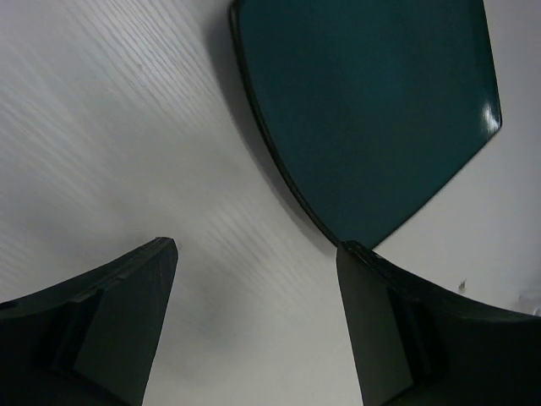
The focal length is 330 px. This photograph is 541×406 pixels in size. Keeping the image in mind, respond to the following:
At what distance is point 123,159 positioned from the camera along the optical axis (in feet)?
0.52

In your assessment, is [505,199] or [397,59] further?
[505,199]

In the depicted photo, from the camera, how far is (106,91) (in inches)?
5.87

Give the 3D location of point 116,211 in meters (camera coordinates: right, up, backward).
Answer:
(-0.075, -0.001, -0.163)

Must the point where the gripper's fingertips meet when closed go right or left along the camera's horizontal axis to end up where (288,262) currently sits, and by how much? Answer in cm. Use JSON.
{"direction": "right", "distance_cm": 2.0}

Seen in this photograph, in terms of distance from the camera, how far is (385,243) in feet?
0.87

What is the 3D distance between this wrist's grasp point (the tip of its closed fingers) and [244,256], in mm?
57

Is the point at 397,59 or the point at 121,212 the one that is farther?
the point at 397,59

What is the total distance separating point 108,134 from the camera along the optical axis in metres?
0.15

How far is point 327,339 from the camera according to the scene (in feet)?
0.84

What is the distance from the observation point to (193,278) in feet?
0.63

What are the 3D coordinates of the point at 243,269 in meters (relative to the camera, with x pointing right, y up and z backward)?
(-0.015, -0.038, -0.206)

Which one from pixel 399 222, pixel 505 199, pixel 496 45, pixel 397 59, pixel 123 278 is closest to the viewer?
pixel 123 278

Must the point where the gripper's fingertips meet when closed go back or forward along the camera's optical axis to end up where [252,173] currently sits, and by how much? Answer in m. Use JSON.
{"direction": "forward", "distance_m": 0.044}

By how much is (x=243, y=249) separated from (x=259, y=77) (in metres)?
0.10

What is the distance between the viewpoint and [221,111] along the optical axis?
0.18 metres

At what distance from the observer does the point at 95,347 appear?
0.264 ft

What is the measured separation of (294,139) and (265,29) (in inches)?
2.24

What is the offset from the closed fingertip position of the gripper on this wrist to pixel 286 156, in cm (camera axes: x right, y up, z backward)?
(1.6, 4.6, -3.3)

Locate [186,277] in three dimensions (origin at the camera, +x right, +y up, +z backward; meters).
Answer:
(-0.046, -0.040, -0.189)

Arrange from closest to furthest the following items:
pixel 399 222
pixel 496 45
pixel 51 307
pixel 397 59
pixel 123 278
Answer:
1. pixel 51 307
2. pixel 123 278
3. pixel 397 59
4. pixel 399 222
5. pixel 496 45

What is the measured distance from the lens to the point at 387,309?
9.0 cm

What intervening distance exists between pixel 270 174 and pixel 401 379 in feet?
0.45

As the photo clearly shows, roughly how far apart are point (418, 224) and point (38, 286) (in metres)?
0.27

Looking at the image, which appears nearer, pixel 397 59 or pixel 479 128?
pixel 397 59

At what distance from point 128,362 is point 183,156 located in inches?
4.09

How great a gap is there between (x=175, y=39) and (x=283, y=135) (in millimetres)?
71
